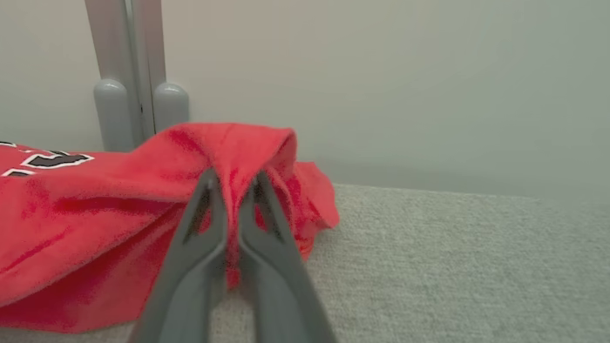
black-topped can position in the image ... No black-topped can in this image
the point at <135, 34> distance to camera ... 0.406 metres
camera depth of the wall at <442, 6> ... 0.410 metres
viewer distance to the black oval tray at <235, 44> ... Not in frame
